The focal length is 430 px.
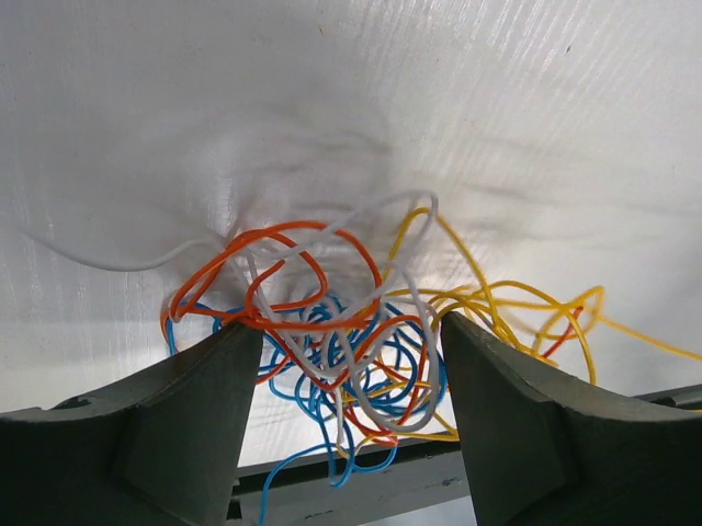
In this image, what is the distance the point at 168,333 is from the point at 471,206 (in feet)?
0.356

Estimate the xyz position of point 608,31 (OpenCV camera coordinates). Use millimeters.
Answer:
(65, -61, 109)

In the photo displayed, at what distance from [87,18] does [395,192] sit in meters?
0.082

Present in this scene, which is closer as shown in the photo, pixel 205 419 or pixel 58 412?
pixel 58 412

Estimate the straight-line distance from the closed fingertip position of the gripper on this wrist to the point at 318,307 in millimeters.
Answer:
11

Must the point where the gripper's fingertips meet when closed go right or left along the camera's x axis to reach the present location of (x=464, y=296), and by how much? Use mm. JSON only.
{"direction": "right", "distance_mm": 47}

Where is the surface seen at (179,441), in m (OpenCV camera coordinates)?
(-0.033, 0.032, 0.081)

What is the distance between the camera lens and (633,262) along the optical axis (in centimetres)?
20.1

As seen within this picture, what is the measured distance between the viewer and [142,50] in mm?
83

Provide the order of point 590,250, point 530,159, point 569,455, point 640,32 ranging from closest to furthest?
point 569,455, point 640,32, point 530,159, point 590,250

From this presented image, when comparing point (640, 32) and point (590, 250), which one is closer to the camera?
point (640, 32)

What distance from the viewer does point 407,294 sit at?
0.529ft

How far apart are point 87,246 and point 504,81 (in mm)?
116

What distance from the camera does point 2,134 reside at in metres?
0.087

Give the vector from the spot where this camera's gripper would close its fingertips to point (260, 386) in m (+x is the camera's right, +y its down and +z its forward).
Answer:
(-0.038, 0.032, 0.033)

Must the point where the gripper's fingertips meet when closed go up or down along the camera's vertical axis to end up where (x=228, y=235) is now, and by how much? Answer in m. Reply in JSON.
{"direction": "up", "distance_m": 0.027}

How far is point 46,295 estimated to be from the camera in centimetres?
11.9

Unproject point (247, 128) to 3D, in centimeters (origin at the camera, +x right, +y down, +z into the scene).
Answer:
(-2.5, -3.3, 10.1)

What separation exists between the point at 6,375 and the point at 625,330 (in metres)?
0.299

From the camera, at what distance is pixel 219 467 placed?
104 mm

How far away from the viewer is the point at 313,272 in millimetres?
142

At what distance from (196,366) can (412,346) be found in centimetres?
10.2

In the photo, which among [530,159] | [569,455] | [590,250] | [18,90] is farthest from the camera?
[590,250]

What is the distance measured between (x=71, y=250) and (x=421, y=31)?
102mm

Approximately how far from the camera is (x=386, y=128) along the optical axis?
0.365 feet

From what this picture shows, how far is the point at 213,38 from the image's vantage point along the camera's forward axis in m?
0.085
